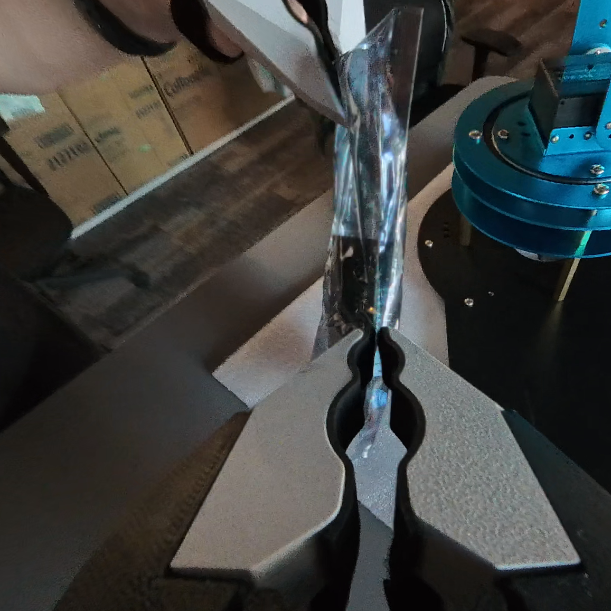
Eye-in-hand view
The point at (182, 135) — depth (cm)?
The point at (182, 135) sits 258.0 cm from the camera.

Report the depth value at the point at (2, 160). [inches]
The point at (2, 160) appears at a camera distance of 80.0 in.

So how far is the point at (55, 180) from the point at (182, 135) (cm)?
The distance from the point at (55, 180) to the point at (182, 135) is 67.6 cm.

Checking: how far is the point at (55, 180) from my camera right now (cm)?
In camera coordinates, the point at (55, 180) has a depth of 222.6 cm.

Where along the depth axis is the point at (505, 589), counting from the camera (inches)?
The depth of the point at (505, 589) is 2.1 in.

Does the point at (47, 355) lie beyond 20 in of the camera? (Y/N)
N

